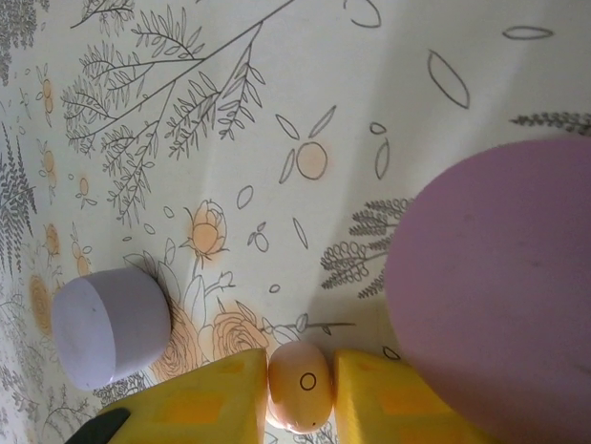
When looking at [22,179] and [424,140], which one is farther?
[22,179]

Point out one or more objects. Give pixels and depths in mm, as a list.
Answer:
- tiny pink earbud (299, 391): 85 mm

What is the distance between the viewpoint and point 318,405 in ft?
0.282

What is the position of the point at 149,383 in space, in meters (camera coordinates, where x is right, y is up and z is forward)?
(-0.063, -0.069, 0.159)

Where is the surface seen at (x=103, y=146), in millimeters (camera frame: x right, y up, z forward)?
(-81, 32, 157)

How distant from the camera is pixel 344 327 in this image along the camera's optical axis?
92 millimetres

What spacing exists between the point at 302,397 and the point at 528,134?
0.071 metres

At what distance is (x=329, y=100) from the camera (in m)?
0.086

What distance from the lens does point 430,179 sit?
74 mm

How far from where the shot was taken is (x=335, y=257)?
91 millimetres

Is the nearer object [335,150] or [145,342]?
[335,150]

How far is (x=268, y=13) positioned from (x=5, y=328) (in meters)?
0.342

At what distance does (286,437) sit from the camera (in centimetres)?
10.9

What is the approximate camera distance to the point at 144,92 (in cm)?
13.3

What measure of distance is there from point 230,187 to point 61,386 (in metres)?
0.209

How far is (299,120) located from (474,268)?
2.25 inches

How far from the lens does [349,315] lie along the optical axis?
9.0 cm
